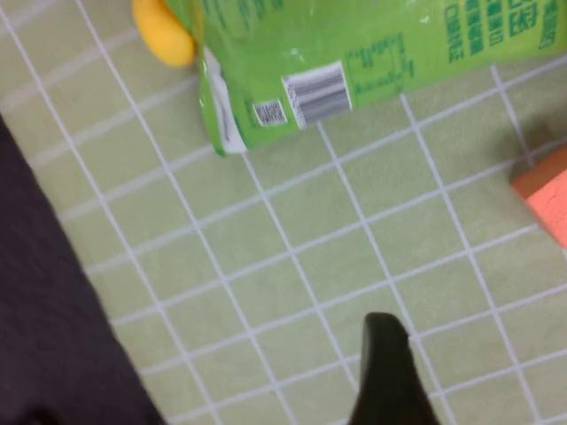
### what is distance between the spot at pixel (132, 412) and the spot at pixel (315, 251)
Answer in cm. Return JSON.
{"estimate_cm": 17.8}

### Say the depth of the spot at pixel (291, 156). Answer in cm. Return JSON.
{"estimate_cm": 32.3}

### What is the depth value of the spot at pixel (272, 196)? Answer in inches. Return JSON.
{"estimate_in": 13.0}

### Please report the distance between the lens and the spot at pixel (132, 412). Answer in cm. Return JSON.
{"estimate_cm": 38.0}

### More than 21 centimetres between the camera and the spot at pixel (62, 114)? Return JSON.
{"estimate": true}

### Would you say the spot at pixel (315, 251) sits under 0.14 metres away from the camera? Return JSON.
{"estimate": false}

